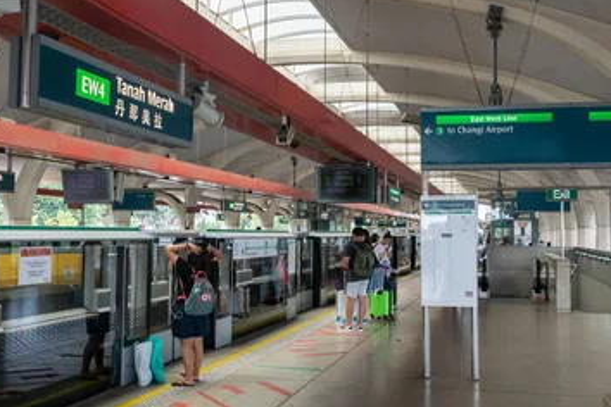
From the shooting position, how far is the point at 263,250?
11.9 m

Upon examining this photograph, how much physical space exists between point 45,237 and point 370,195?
836 cm

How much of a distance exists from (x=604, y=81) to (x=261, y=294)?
394 inches

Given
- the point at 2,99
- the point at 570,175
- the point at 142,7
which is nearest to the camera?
the point at 142,7

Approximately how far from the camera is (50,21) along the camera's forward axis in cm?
468

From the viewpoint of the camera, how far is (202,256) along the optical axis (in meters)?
7.44

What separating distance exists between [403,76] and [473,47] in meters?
4.98

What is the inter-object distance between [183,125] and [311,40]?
1391 centimetres

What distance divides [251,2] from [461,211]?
9425mm

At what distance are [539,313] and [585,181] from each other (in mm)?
18016

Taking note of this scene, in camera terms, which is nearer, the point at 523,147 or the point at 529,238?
the point at 523,147

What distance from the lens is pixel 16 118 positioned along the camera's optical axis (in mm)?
21437

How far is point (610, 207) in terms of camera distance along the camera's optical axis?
29.3m

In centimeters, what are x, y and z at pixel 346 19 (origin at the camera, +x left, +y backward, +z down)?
(-92, -1505, -416)

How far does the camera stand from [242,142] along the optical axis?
31246 mm

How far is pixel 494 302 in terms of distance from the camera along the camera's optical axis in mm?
15869

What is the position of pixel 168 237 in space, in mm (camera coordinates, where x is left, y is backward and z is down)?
(1779, -8789, 435)

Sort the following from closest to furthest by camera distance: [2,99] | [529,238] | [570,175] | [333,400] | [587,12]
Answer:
1. [333,400]
2. [587,12]
3. [2,99]
4. [570,175]
5. [529,238]

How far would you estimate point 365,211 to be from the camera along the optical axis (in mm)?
25217

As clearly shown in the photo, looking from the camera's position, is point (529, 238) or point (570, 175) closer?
point (570, 175)

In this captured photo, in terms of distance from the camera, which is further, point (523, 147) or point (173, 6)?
point (523, 147)

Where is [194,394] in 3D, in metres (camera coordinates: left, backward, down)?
(1.11, -6.79, 1.91)

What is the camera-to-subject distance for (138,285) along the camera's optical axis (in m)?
7.67
